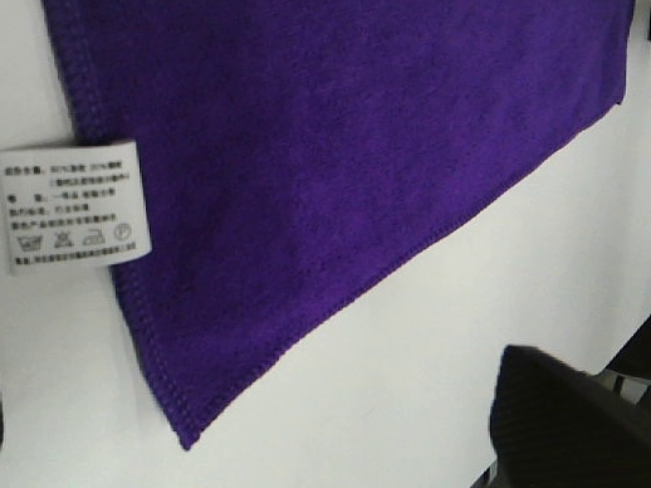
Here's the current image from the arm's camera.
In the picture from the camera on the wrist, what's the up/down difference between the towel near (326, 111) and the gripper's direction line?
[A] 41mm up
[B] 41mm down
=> [A]
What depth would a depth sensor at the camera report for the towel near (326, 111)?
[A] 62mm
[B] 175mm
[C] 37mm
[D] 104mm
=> [B]
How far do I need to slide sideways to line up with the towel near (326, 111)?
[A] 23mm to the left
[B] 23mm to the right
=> [B]
